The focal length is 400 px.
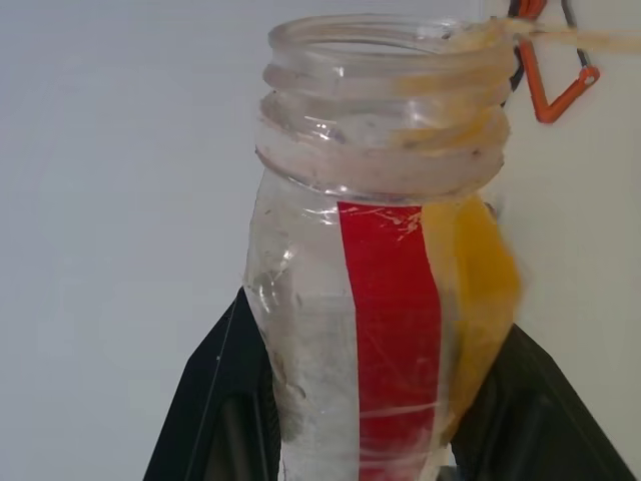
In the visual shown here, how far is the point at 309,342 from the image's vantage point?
0.064m

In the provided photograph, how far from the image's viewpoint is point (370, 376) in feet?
0.207

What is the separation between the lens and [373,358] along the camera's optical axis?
62mm

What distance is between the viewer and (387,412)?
6.5 centimetres

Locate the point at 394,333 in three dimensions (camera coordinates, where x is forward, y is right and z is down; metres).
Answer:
(0.060, 0.011, 0.014)

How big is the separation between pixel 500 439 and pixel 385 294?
3.2 cm

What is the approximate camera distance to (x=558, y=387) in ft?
0.206

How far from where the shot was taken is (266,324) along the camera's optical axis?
67 millimetres

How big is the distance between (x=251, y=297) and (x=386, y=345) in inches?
0.97

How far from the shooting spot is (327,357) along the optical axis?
63 millimetres

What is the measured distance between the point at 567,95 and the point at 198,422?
44.5cm

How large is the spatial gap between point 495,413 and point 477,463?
12 millimetres

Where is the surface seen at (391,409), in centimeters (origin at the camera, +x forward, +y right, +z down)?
(6.5, 1.2, 2.7)

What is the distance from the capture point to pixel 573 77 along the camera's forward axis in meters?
0.380

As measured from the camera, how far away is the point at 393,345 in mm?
61

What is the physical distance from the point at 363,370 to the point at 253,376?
1.7 centimetres

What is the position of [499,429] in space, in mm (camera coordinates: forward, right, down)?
(64, 29, 31)

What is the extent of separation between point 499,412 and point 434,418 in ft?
0.034
